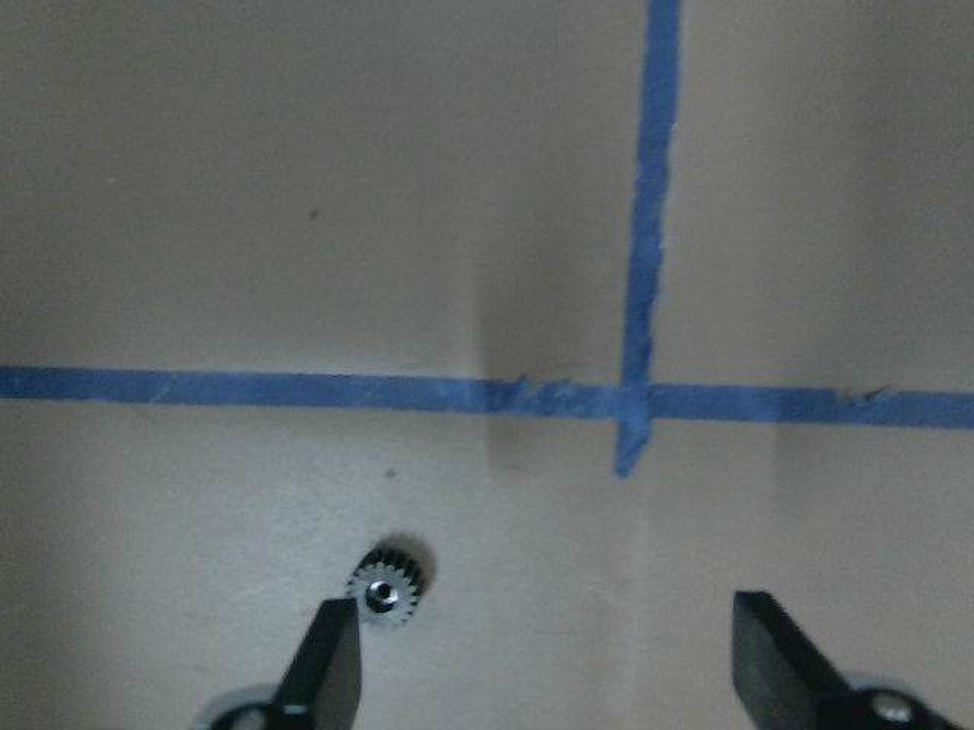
Tell me whether the bearing gear at [384, 587] sits left of the fingers. Return a boolean.

true

Along the approach direction, how far must the gripper still advance to reach the bearing gear at [384, 587]? Measure in inches.

about 2.0 in

